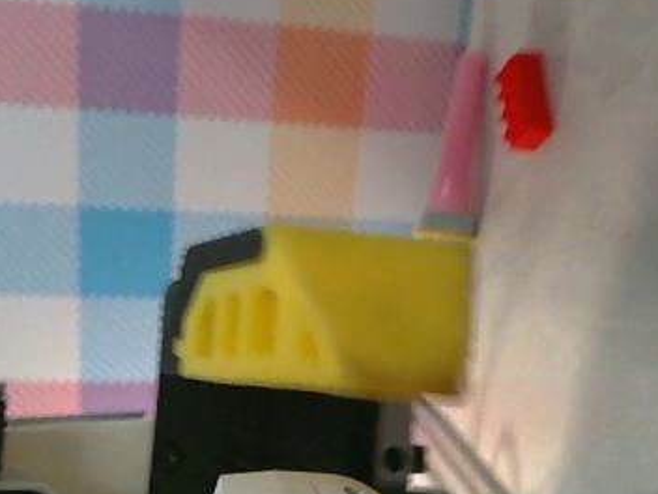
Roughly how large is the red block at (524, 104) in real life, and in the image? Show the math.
True size ≈ 6.9 cm
Endpoints: (516, 55), (532, 151)
Apparent size = sqrt((532 - 516)^2 + (151 - 55)^2) = 97 px
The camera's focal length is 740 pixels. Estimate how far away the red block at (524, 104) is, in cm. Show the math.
Distance = focal length * true size / apparent size = 740 * 6.9 / 97 = 52.6 cm
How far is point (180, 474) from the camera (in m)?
0.164
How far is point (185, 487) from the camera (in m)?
0.163
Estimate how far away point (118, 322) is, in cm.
71.4
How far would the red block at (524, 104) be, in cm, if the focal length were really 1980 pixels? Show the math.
Distance = focal length * true size / apparent size = 1980 * 6.9 / 97 = 140.8 cm
